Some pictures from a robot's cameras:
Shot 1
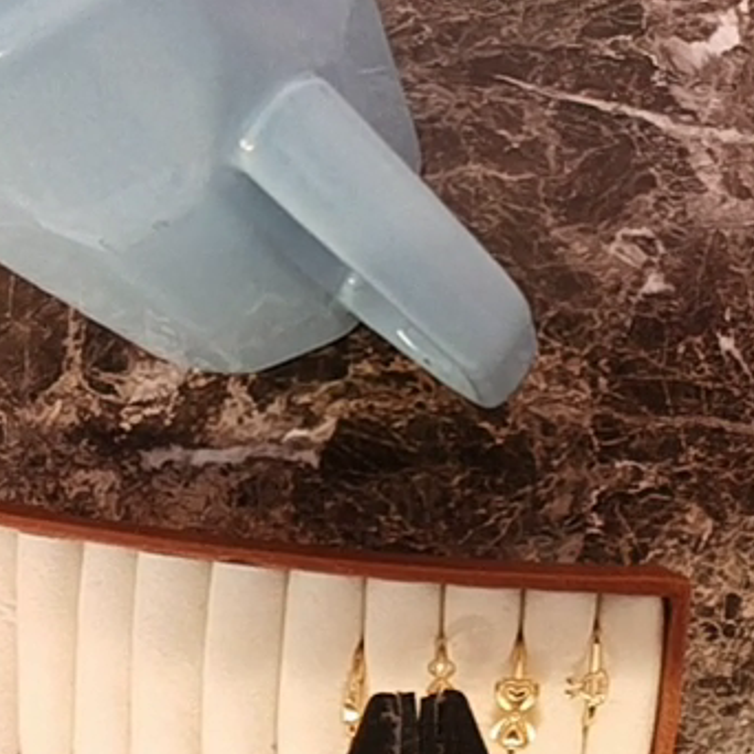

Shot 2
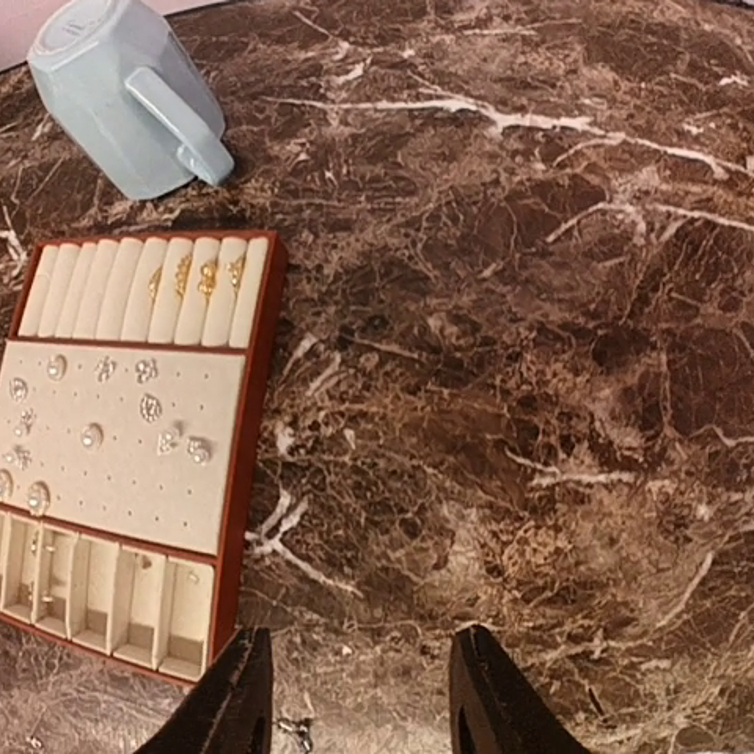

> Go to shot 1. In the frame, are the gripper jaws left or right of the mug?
right
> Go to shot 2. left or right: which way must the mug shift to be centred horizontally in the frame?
right
